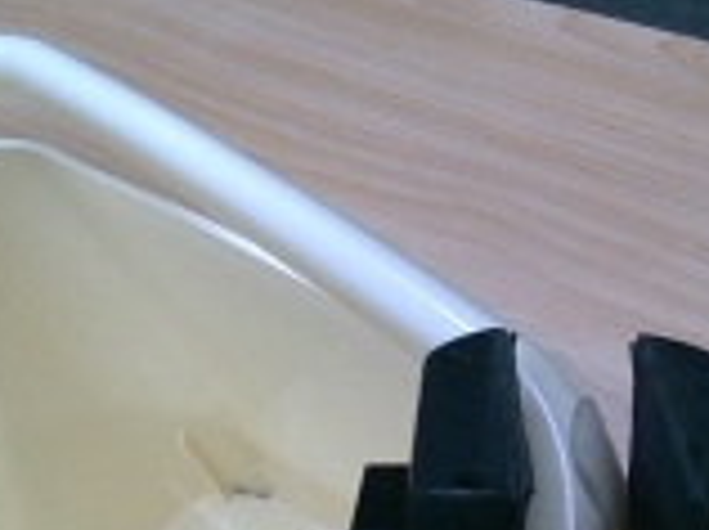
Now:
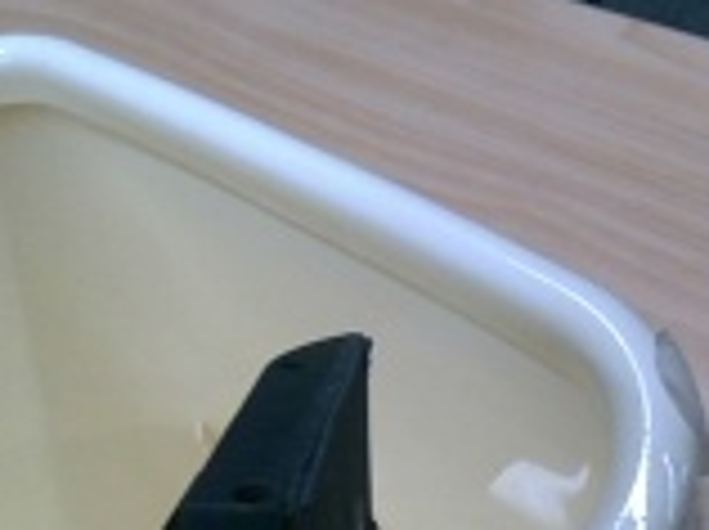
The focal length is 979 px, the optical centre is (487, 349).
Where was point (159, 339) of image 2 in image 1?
[134, 369]
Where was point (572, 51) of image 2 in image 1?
[513, 45]
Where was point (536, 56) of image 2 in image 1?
[480, 51]
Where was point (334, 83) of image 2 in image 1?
[291, 91]
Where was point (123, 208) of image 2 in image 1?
[89, 264]
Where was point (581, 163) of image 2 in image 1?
[525, 156]
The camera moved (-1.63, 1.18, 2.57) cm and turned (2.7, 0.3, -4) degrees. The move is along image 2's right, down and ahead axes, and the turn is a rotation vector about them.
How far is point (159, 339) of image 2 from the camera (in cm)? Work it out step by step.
Match in image 1: (134, 369)
Lens distortion: small
Without the rotation = (134, 369) rotated by (-2.7, -0.3, 4) degrees = (126, 390)
Parallax in y = 390 − 339 = 51 px
Pixels from centre = 390 − 349 = 41 px
Depth = (focal length × move down − pixels from centre × move ahead) ÷ parallax = (979 × 1.18 − 41 × 2.57) ÷ 51 = (1155.22 − 105.37) ÷ 51 = 1049.85 ÷ 51 = 20.6 cm
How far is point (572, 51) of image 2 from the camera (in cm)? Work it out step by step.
Match in image 1: (513, 45)
Lens distortion: small
Without the rotation = (513, 45) rotated by (-2.7, -0.3, 4) degrees = (527, 97)
Parallax in y = 97 − 51 = 46 px
Pixels from centre = 97 − 349 = -252 px
Depth = (focal length × move down − pixels from centre × move ahead) ÷ parallax = (979 × 1.18 − (-252) × 2.57) ÷ 46 = (1155.22 − (-647.64)) ÷ 46 = 1802.86 ÷ 46 = 39.2 cm
